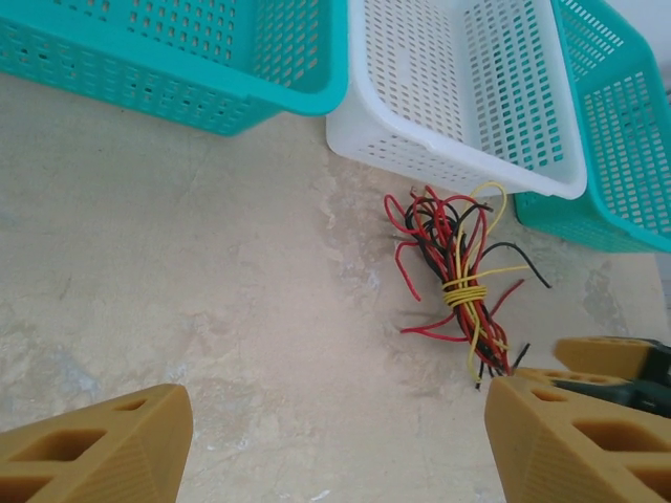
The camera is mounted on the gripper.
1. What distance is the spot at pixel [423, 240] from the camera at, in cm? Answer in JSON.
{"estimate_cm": 36.8}
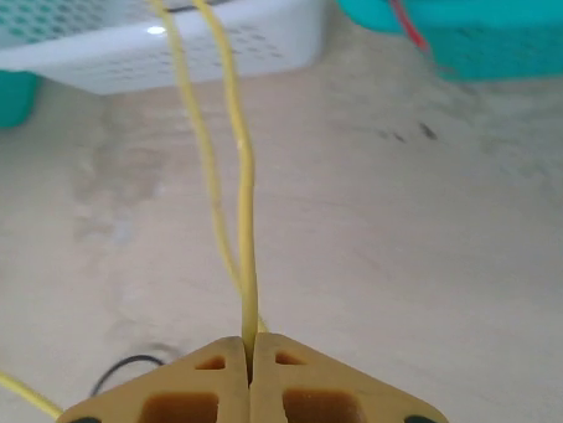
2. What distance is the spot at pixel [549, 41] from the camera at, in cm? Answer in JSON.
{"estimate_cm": 22.1}
